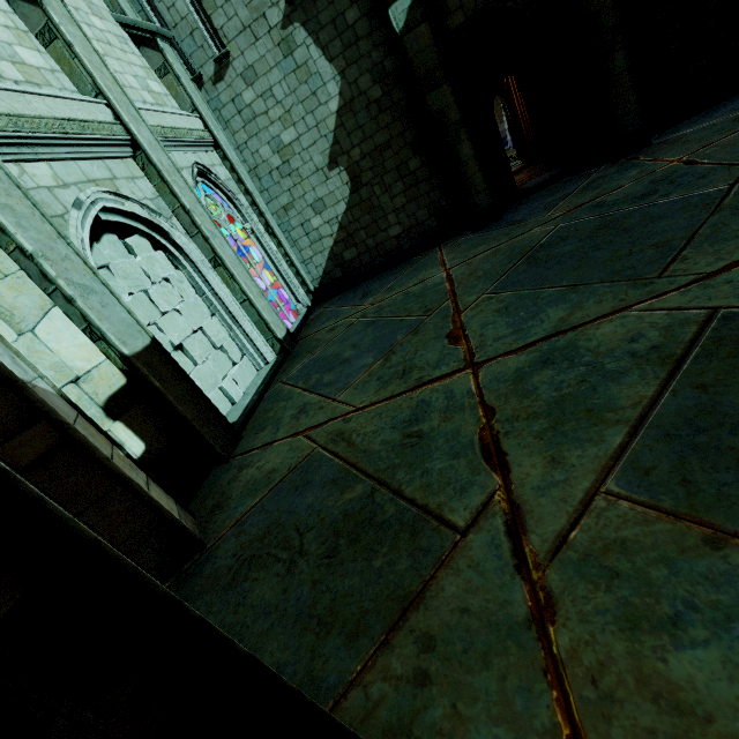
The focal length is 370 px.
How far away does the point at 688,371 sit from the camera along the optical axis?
2.88 meters

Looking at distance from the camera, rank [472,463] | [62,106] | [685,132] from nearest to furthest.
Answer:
[472,463] < [62,106] < [685,132]

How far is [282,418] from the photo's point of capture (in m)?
5.87

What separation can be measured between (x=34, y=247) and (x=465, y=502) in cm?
530

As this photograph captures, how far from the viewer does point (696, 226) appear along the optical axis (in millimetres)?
4465

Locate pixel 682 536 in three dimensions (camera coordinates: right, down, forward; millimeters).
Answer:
(1730, 921, 2039)

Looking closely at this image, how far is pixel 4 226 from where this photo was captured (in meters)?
3.97

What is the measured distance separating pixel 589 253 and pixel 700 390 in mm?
3234

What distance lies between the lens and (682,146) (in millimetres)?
6895

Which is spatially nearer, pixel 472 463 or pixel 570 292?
pixel 472 463

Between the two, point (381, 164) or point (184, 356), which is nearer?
point (184, 356)

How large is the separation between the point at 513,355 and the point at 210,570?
155 inches

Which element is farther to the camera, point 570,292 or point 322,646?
point 570,292

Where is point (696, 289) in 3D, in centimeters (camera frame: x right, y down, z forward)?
(318, -78, 358)

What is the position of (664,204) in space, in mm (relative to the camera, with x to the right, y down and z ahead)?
(4267, -2380, 5344)

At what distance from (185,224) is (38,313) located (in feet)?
12.0

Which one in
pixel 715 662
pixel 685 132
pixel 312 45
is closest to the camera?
pixel 715 662

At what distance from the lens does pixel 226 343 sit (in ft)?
25.0

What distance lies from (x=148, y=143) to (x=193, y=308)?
9.86 feet

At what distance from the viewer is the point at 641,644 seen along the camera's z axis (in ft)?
5.82

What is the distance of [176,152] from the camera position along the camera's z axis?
25.5ft

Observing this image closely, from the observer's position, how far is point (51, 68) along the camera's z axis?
5914 millimetres

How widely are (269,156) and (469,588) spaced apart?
10638 millimetres
